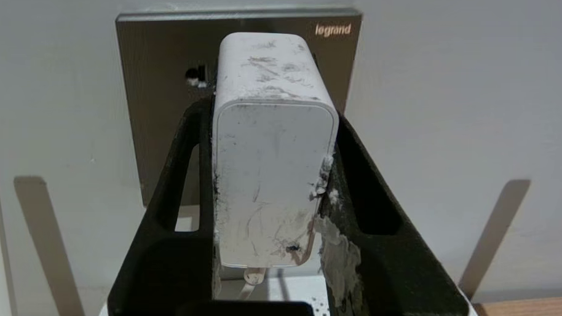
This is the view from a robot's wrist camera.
Operator: Suppose a fan blew on the wall socket from the side that faces away from the centre of the picture. Which way would it get pushed, right or left?
Robot: Right.
Operator: If a depth image from this camera shows near things brighter, would the adapter appear darker than the wall socket?
Robot: No.
Operator: If a scanner read the photo column by column starting from the right, which would it reach first: the adapter or the wall socket?
Robot: The adapter.
Operator: A list sorted from nearest to farthest from the camera puts the adapter before the wall socket. Is that order correct or wrong?
Robot: Correct.
